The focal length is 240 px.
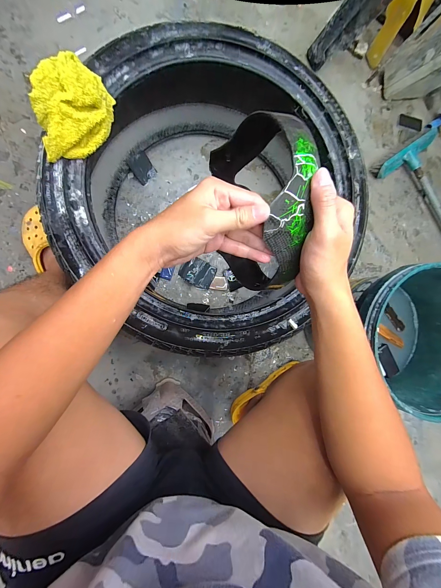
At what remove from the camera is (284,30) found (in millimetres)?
766

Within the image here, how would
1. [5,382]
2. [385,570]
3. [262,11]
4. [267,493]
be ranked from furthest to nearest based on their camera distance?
[262,11]
[267,493]
[385,570]
[5,382]

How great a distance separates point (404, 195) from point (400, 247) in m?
0.18

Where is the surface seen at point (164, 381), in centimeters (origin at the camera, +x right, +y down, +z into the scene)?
(-15.8, 24.9, 68.1)

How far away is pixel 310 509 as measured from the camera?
307 mm

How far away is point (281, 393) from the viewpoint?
0.37 meters

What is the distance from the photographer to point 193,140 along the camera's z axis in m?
0.71

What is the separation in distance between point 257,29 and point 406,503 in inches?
45.70

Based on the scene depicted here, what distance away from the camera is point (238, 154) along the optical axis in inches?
14.36

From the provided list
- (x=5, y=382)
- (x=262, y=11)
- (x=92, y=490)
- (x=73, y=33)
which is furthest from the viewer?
(x=262, y=11)

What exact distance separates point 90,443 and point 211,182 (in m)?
0.33

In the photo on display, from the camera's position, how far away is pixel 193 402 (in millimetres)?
645

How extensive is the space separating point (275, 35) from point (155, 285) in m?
0.88

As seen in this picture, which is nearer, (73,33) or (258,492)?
(258,492)

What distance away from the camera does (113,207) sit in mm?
642

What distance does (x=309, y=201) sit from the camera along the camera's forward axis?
22.1 centimetres

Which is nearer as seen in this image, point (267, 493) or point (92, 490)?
point (92, 490)

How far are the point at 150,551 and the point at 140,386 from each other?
1.541ft

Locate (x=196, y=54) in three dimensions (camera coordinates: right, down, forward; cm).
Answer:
(-4.8, -47.7, 47.8)

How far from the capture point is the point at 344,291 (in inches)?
9.21

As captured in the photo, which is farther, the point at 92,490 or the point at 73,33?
the point at 73,33

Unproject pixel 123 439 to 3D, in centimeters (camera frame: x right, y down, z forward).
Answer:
(-13.8, 20.8, 34.3)

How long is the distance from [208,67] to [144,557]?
3.101 ft
